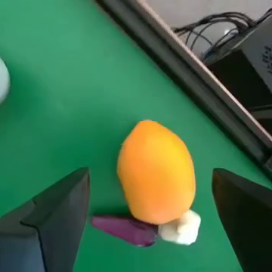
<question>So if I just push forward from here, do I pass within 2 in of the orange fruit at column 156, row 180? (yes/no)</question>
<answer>Yes</answer>
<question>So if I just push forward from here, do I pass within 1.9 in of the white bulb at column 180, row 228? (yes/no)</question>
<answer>No</answer>
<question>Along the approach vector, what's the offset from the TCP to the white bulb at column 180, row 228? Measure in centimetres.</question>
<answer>4.9 cm</answer>
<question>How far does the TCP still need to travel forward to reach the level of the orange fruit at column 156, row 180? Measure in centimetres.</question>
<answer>4.3 cm</answer>
